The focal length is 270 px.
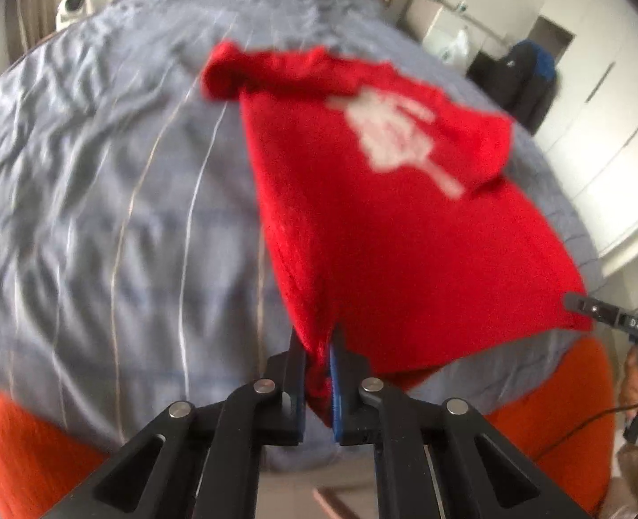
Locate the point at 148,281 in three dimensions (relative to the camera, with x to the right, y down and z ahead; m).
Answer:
(-0.101, 0.013, 0.141)

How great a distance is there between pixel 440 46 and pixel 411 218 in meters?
1.667

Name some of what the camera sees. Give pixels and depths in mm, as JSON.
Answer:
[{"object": "grey-blue striped bedspread", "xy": [94, 188], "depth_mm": 154}, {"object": "red sweater", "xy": [384, 243], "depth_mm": 190}]

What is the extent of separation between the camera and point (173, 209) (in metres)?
0.164

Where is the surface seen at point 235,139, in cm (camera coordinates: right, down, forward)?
(-7.1, -10.3, 21.2)

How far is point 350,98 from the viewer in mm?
293

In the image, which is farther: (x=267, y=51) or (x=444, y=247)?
(x=267, y=51)

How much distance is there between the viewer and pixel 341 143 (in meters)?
0.233

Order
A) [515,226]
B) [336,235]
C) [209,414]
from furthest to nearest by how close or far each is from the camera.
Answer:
1. [515,226]
2. [336,235]
3. [209,414]

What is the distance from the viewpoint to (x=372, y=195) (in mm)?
210

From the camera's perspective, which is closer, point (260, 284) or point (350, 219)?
point (260, 284)

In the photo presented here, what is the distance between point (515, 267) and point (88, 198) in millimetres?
366

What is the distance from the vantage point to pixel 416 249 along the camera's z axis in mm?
195

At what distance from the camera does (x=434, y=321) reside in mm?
166

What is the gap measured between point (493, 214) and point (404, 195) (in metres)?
0.117

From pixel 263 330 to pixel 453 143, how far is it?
330mm

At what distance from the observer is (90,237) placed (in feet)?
0.453

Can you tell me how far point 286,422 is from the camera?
2.56 inches
